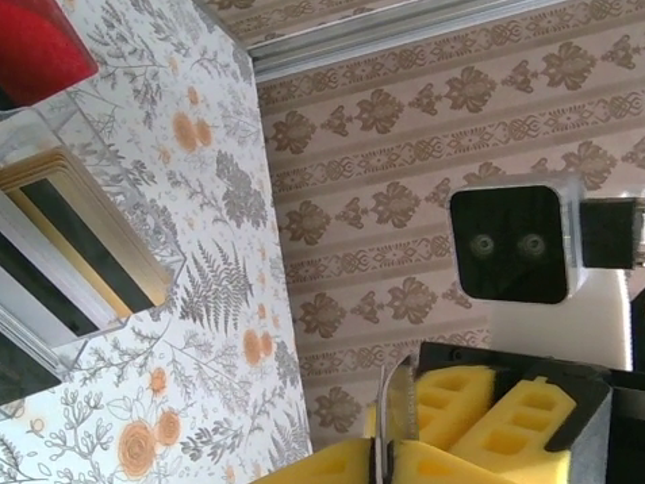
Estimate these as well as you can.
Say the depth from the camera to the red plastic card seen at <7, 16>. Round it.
Approx. 0.22m
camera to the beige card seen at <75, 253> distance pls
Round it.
Approx. 0.25m
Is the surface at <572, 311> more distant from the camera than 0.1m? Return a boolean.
True
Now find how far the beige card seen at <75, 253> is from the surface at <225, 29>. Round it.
Approx. 0.53m
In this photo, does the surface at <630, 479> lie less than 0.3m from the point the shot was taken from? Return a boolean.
True
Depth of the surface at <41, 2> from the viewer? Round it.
Approx. 0.22m
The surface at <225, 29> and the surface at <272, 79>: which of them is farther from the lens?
The surface at <272, 79>
